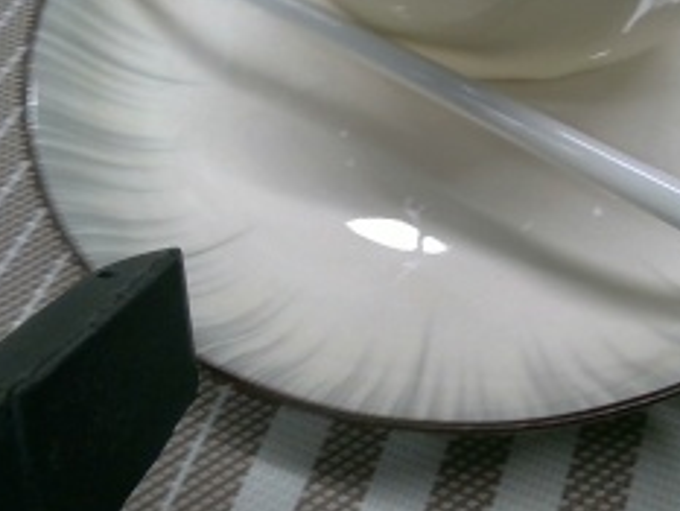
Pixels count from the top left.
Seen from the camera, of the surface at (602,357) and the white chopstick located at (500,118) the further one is the white chopstick located at (500,118).
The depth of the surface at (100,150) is 5.4 inches.
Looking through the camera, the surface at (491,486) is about 4.5 inches away.
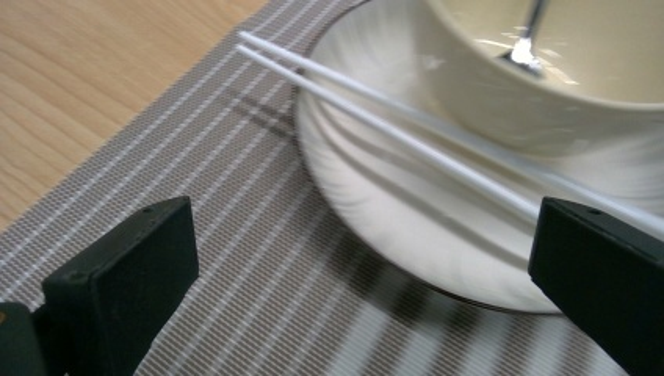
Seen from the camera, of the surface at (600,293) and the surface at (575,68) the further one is the surface at (575,68).
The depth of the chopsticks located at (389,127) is 7.0 inches.
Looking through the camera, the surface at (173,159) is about 6.8 inches away.
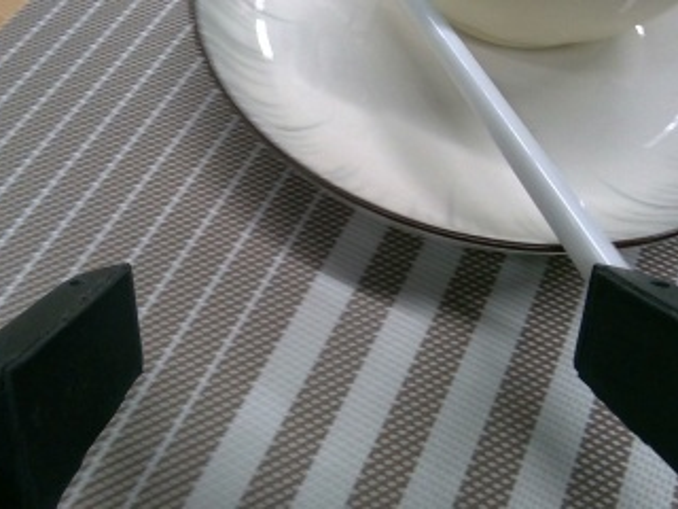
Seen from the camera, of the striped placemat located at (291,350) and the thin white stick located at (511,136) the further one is the striped placemat.
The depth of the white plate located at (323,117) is 5.6 inches.
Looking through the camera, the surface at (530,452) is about 4.6 inches away.
